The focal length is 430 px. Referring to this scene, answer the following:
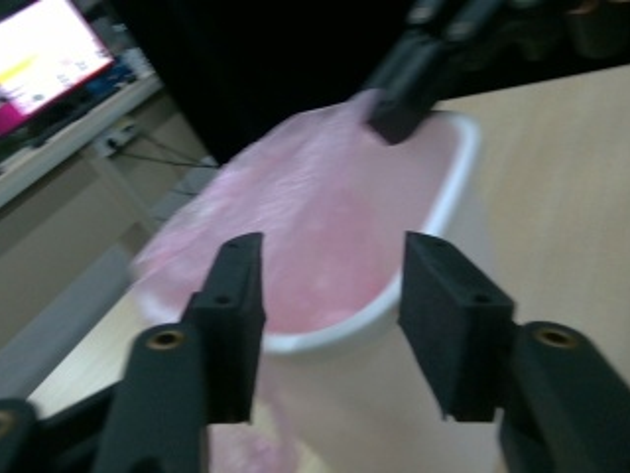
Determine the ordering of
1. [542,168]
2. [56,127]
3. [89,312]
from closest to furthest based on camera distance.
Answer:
[542,168], [56,127], [89,312]

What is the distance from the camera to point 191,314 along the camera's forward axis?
0.074 meters

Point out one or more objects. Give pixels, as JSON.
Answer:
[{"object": "white bin", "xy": [359, 389]}, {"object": "pink bag", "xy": [315, 215]}]

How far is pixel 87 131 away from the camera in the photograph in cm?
151.8

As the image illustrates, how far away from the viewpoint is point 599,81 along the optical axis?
43.2 centimetres

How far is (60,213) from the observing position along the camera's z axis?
1492mm

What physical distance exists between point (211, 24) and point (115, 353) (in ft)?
4.054

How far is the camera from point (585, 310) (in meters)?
0.259

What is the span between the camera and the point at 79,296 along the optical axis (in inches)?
85.89

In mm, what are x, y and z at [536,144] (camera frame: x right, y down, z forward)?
(204, -84, 400)

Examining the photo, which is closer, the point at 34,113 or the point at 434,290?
the point at 434,290

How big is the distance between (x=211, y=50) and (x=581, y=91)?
1.239 m

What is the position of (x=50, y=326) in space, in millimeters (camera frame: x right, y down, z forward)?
(-1325, 448, 2076)

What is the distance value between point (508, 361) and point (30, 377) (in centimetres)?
220.7

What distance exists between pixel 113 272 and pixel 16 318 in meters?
0.805

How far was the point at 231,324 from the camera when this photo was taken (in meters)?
0.074

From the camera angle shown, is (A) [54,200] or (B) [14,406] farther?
(A) [54,200]

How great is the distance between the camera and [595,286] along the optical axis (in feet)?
0.880
